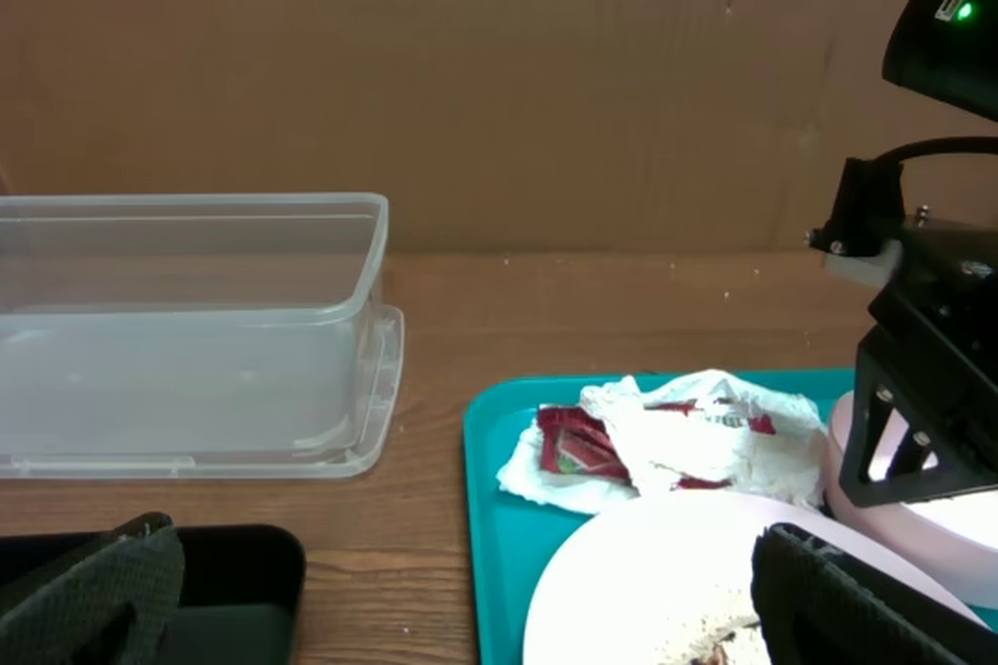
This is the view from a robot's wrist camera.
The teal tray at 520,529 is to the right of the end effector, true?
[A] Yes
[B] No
[A]
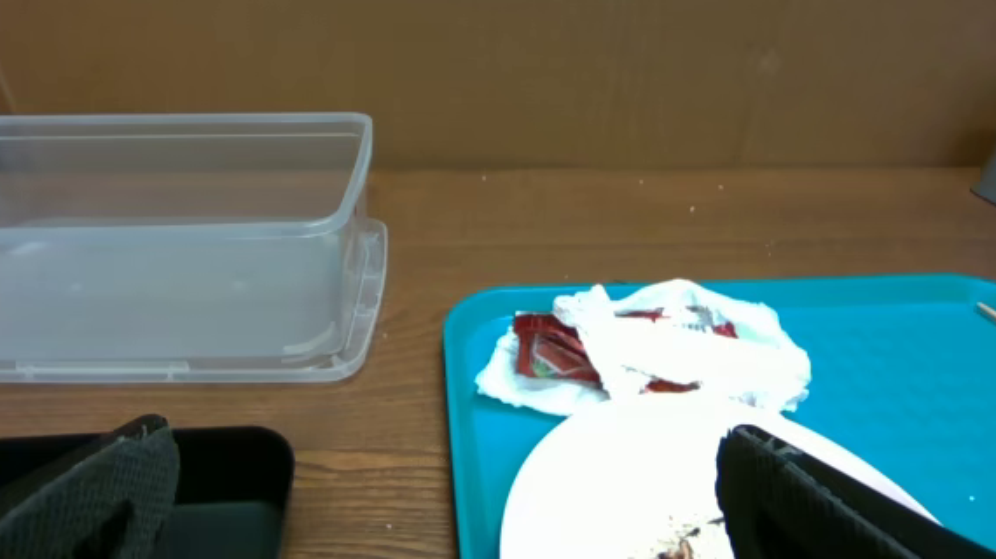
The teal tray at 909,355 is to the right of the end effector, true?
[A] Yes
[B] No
[A]
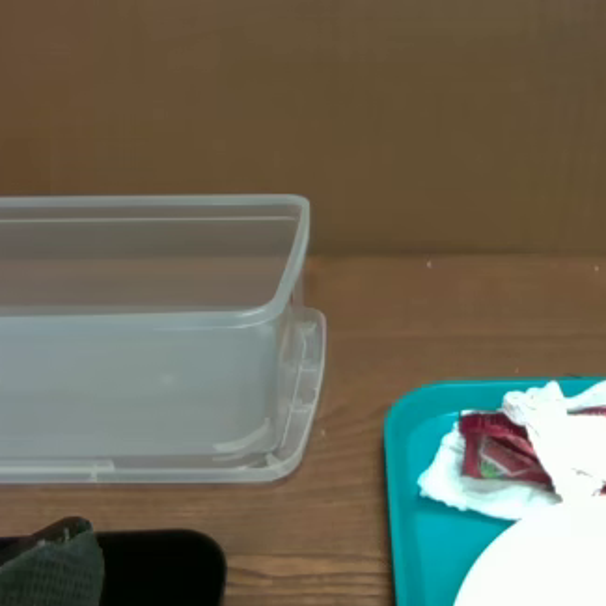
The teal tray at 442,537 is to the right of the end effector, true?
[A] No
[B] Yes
[B]
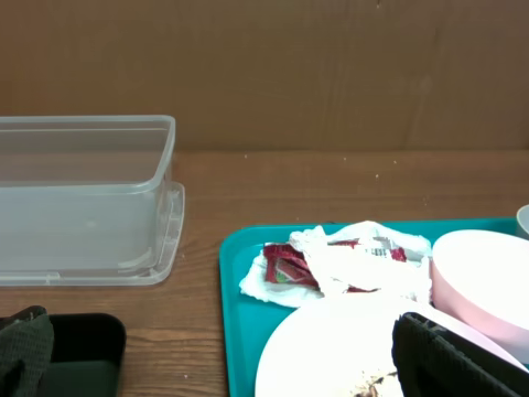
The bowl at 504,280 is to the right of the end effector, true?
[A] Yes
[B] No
[A]
